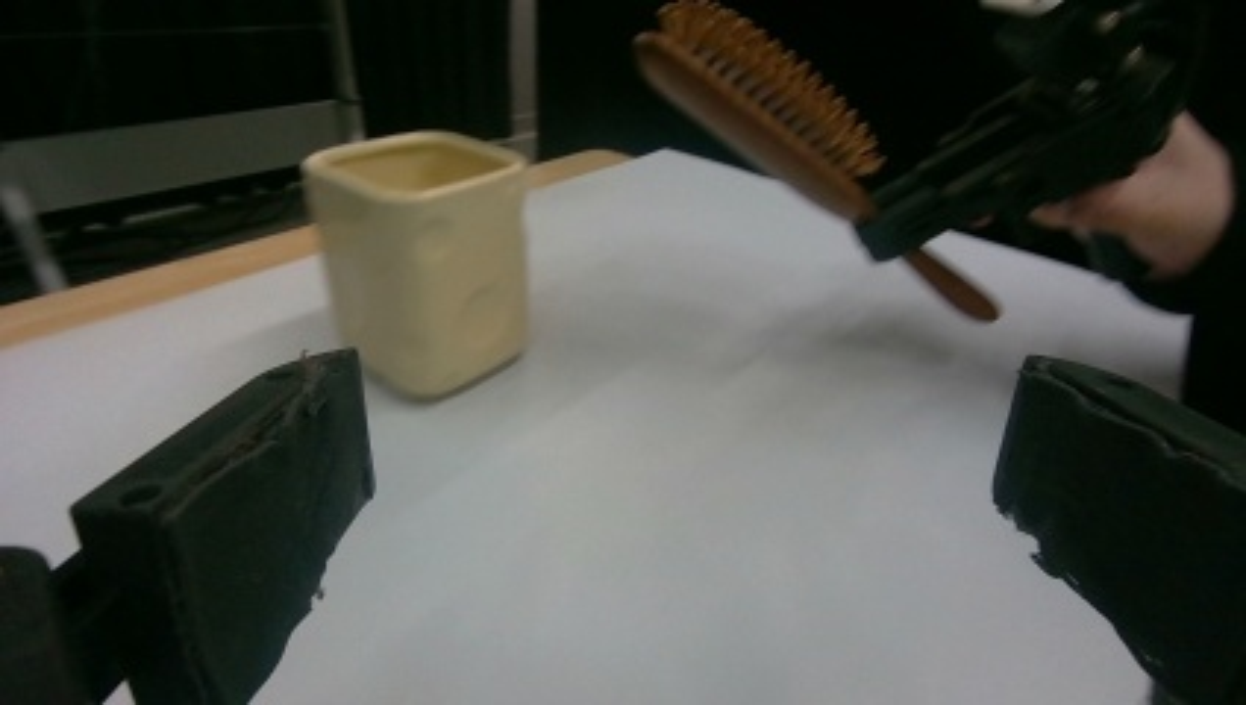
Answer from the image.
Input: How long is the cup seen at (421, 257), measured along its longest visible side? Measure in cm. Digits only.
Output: 14.0
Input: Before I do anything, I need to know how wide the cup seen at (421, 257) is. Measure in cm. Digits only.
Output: 9.6
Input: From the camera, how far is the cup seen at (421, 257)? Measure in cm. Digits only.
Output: 27.5
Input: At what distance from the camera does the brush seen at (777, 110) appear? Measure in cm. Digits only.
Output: 29.3
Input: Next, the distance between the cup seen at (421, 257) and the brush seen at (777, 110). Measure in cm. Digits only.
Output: 17.4
